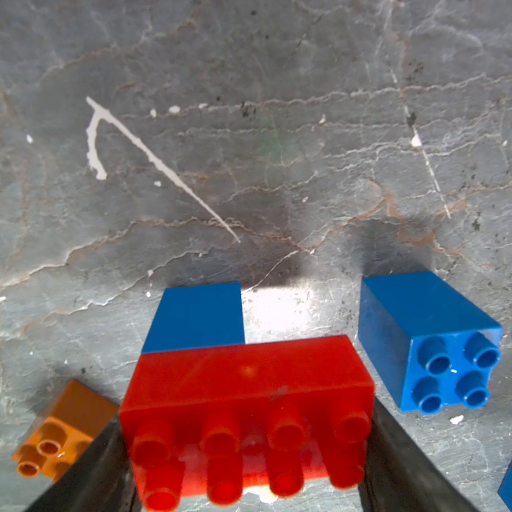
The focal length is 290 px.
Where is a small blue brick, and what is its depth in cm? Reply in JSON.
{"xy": [198, 319], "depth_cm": 10.2}
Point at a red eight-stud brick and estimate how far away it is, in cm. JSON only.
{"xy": [245, 381], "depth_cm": 7.3}
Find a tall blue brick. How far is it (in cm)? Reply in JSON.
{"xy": [419, 314], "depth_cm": 10.2}
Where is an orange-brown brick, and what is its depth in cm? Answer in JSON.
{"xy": [64, 418], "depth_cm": 12.3}
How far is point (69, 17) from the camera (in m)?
0.089
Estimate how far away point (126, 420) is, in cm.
6.9
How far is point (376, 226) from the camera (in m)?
0.120
